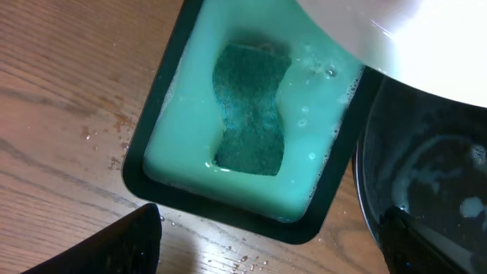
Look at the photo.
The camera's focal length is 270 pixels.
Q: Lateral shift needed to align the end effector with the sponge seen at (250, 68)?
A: 1.8 cm left to line up with the sponge seen at (250, 68).
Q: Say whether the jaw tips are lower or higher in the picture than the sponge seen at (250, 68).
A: In the picture, the jaw tips appear lower than the sponge seen at (250, 68).
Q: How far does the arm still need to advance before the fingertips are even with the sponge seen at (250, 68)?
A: Roughly 18.2 cm.
